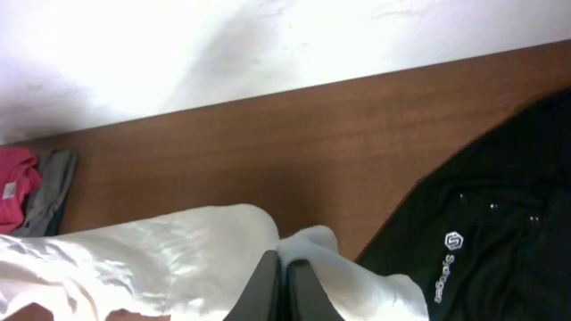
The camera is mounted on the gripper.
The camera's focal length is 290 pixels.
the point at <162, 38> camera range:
17.3 inches.
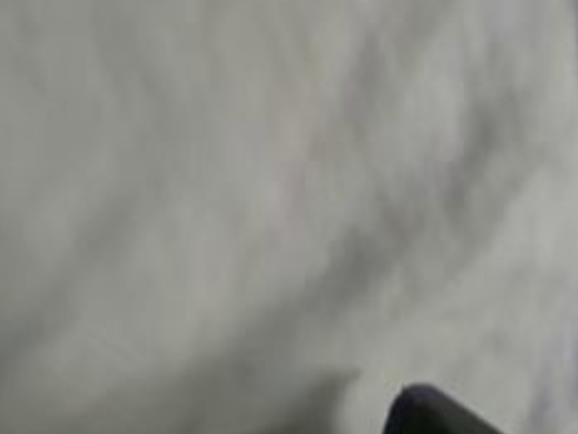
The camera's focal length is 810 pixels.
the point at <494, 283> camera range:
4.5 inches.
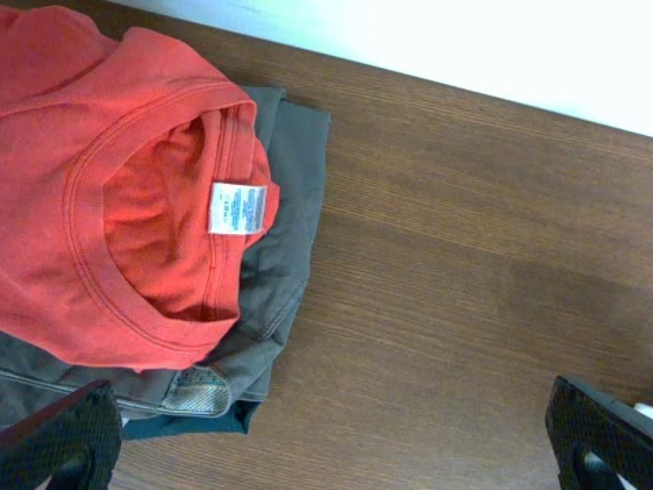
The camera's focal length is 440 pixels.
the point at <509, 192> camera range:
15.9 inches.
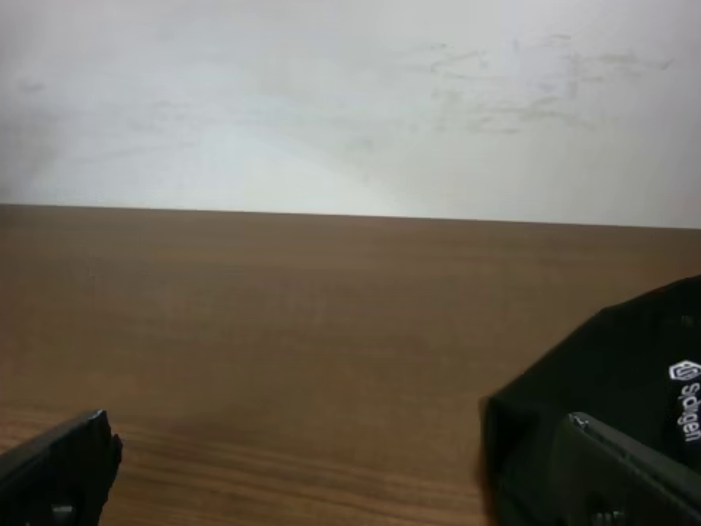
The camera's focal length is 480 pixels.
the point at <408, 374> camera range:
14.3 inches.
